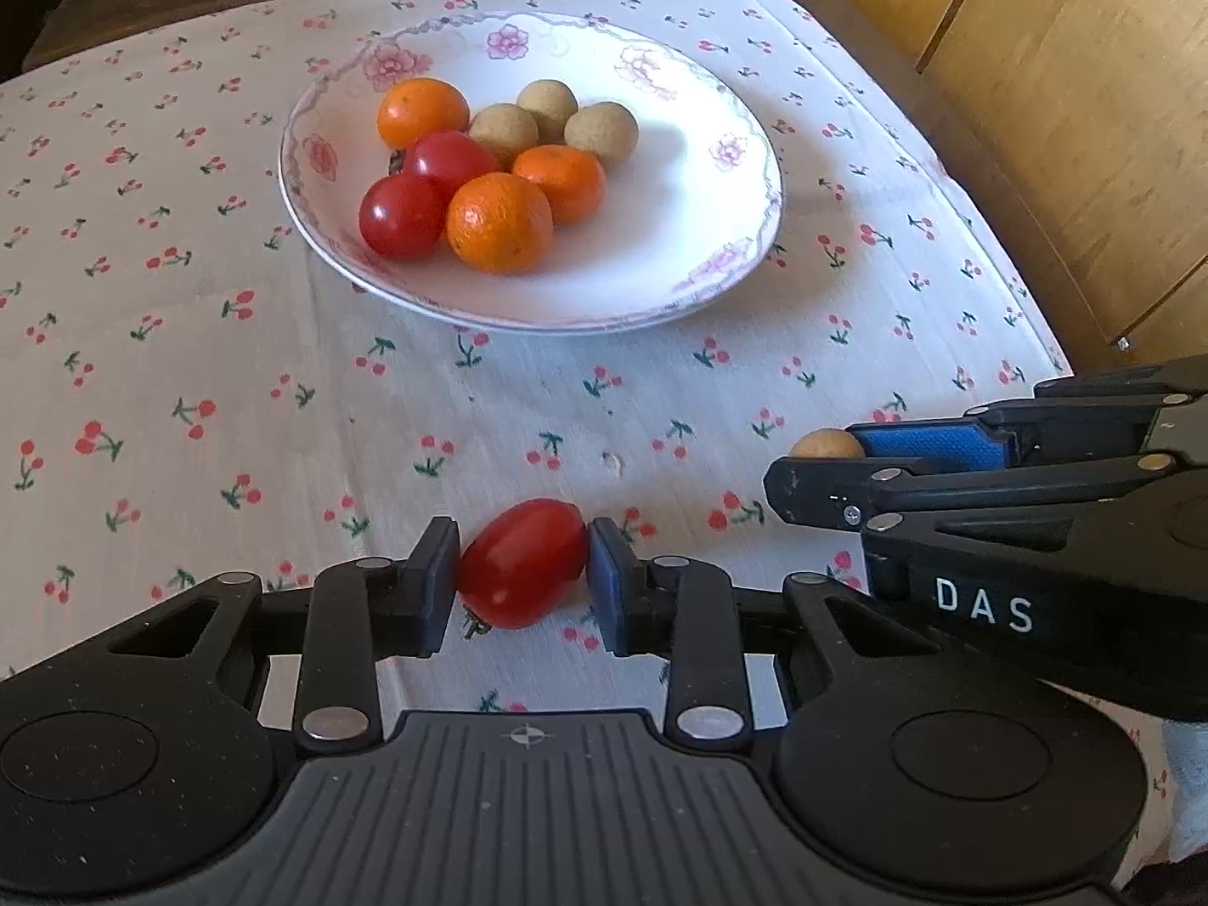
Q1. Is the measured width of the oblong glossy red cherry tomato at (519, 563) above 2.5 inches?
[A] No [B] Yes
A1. [A] No

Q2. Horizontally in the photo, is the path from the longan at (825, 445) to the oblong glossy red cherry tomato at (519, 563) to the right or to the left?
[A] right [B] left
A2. [B] left

